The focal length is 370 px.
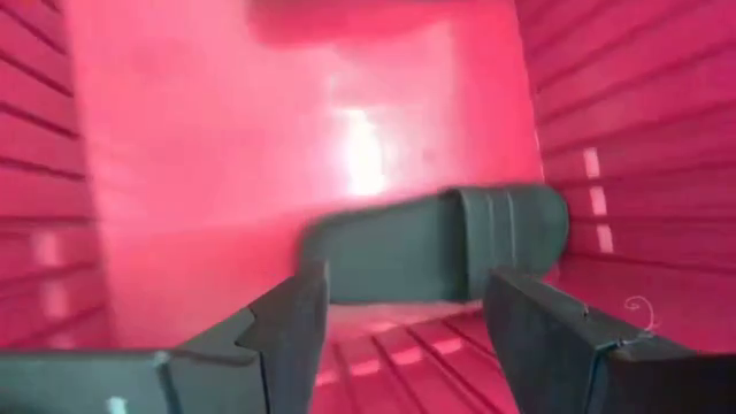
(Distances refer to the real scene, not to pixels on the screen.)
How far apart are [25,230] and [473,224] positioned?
10.93 inches

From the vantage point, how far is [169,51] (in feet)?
0.989

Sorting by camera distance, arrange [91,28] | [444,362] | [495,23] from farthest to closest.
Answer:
[495,23]
[91,28]
[444,362]

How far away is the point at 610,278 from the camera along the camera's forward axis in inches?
11.58

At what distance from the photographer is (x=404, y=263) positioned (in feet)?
1.000

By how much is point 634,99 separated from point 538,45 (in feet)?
0.365

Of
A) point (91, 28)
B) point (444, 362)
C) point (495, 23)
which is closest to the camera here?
point (444, 362)

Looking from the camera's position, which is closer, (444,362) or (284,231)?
(444,362)

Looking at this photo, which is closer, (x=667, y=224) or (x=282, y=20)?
(x=667, y=224)

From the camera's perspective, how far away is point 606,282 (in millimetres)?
295

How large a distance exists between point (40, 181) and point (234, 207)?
122mm

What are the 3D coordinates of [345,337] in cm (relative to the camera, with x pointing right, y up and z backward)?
(-2.0, -10.9, -31.4)

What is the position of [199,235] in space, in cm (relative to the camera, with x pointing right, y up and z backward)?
(-13.6, -2.1, -29.7)

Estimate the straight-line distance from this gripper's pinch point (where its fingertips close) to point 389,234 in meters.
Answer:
0.194

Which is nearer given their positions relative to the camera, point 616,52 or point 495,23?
point 616,52

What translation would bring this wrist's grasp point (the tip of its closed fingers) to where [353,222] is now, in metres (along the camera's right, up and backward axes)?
(-0.023, 0.008, -0.189)

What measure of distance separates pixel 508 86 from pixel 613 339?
1.133 feet

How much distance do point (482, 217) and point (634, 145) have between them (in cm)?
12.1

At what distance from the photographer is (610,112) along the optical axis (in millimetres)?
285

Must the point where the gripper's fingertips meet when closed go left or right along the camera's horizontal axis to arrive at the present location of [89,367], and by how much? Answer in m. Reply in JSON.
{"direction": "left", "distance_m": 0.037}

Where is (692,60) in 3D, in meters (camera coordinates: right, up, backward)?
(0.200, 0.092, -0.228)

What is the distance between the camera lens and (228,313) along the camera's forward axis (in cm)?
29.8

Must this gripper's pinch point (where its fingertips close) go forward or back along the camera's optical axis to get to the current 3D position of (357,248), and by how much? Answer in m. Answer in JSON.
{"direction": "forward", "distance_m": 0.187}

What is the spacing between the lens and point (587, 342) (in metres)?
0.061

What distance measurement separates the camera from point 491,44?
1.178ft

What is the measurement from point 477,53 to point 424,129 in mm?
93

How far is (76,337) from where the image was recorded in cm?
22.6
